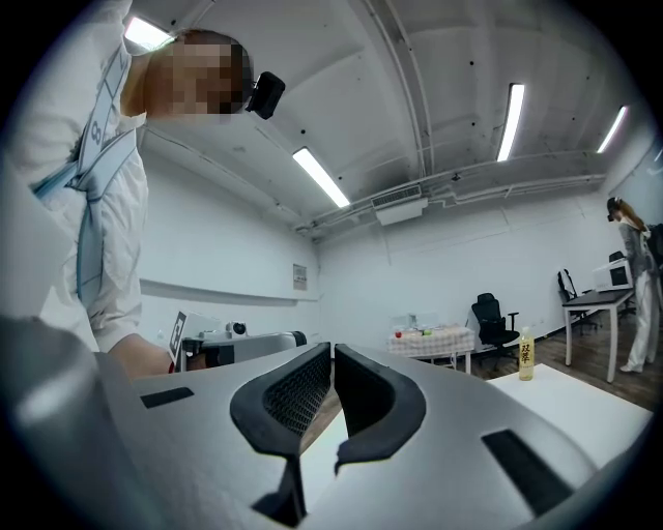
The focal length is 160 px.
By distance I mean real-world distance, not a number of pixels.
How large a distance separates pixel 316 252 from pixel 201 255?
2675 mm

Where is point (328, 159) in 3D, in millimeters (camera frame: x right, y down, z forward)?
(-51, -1687, 2206)

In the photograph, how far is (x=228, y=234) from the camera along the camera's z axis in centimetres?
210.0

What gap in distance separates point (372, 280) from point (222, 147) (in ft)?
11.463

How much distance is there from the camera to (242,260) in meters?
2.256

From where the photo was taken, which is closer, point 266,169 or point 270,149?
point 270,149

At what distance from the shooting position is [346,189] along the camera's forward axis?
2.872 metres

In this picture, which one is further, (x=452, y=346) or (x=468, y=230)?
(x=468, y=230)

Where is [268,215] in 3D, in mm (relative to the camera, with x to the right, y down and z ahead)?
(-1237, -975, 2848)

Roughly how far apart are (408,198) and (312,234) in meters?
2.329

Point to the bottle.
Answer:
[527, 355]

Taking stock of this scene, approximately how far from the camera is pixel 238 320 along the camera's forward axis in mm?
2047

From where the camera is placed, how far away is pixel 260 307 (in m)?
2.426

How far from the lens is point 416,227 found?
2995 mm

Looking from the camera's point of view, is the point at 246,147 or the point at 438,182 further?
the point at 438,182

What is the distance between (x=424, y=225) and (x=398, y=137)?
5.889 ft

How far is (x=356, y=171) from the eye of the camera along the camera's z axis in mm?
2451

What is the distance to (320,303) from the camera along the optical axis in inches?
146.86
